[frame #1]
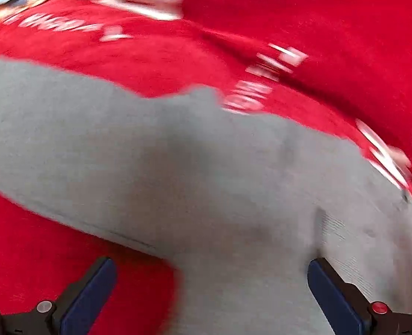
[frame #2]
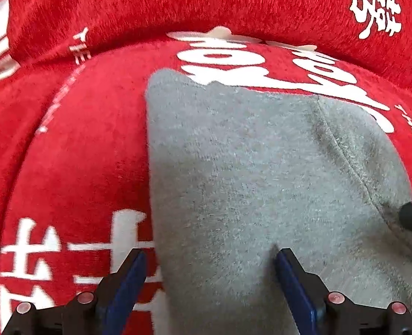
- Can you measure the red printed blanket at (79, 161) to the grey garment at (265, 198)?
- My estimate is 17 cm.
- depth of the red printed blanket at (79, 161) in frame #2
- I'd estimate 20 cm.
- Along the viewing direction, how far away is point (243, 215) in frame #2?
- Roughly 13 cm.
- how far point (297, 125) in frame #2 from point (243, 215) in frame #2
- Around 10 cm.
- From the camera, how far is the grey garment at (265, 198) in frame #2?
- Close to 14 cm.
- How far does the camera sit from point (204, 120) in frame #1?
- About 19 cm from the camera.
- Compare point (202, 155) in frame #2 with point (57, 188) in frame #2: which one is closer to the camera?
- I'd say point (202, 155) in frame #2.
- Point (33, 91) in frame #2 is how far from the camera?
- It's roughly 30 cm from the lens.
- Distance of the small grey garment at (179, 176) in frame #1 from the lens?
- Depth: 16 cm.
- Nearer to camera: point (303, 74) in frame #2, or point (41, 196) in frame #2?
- It looks like point (41, 196) in frame #2 is nearer.
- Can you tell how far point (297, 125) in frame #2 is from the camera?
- That's 18 cm.
